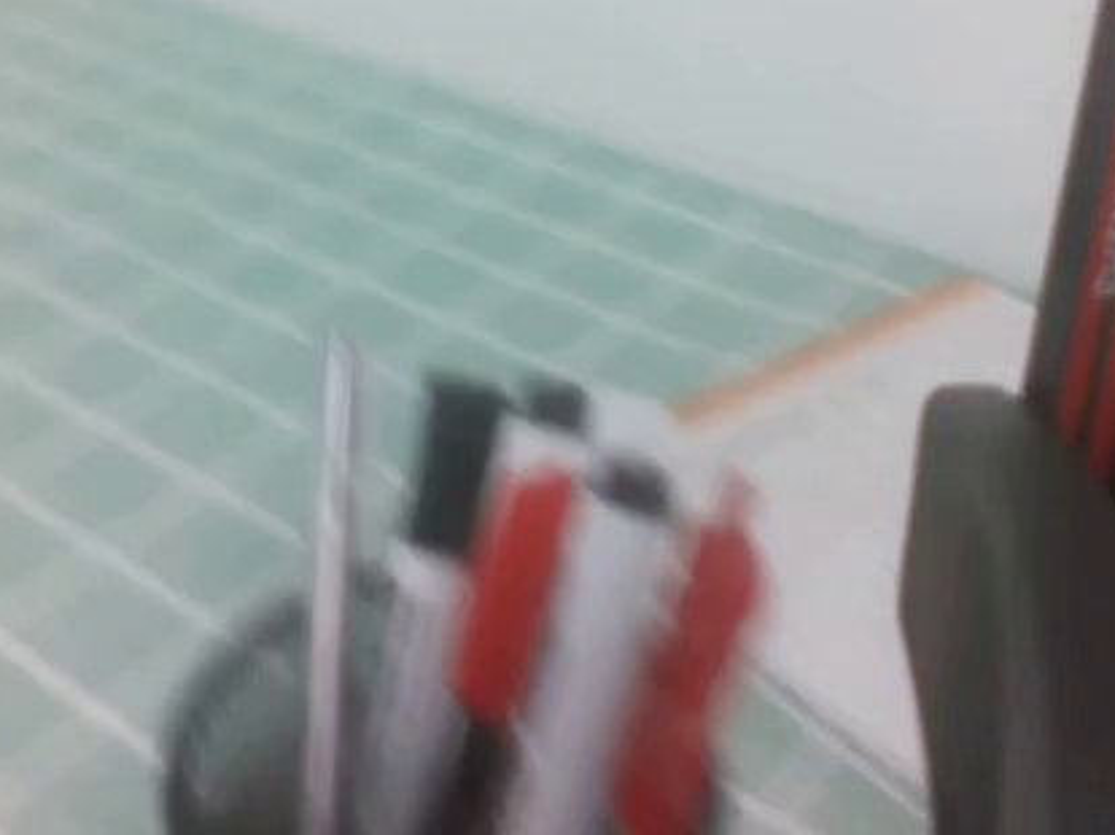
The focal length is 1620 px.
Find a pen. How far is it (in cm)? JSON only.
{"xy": [618, 553], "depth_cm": 25.8}
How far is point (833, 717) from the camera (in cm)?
40.3
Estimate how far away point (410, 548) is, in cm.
28.2
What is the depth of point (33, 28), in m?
0.811
